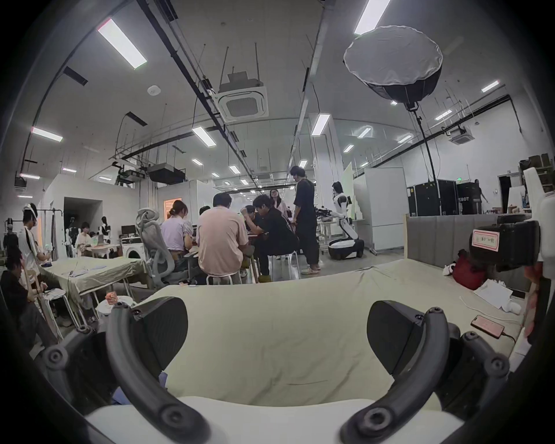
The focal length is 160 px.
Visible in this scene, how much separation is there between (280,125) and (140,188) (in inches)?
258.59

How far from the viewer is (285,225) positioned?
2099mm

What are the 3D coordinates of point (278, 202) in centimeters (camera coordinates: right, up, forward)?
(2.1, 45.4, 363.9)

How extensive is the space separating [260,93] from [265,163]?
5.463 meters

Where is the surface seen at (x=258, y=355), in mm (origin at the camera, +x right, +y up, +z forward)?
(-62, -432, 422)

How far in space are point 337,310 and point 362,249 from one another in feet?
8.707

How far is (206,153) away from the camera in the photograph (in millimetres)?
6601

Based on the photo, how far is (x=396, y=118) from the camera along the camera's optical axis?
15.892ft

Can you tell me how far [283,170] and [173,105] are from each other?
5810 millimetres

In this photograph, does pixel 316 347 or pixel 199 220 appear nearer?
pixel 316 347

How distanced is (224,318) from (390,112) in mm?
7838

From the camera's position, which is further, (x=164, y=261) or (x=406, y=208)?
(x=406, y=208)

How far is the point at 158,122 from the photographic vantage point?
166.40 inches

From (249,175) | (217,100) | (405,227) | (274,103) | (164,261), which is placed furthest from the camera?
(249,175)

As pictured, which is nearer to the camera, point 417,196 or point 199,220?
point 199,220

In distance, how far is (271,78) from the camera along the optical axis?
3.535 meters

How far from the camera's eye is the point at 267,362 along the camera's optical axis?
1.270 ft

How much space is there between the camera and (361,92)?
3888 mm

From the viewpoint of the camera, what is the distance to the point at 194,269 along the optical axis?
5.208ft

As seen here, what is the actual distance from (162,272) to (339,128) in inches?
295.88

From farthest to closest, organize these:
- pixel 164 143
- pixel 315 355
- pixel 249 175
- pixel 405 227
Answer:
1. pixel 249 175
2. pixel 164 143
3. pixel 405 227
4. pixel 315 355

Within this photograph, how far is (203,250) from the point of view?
4.533 feet

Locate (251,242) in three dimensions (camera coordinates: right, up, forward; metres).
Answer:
(-0.359, -0.276, 2.201)
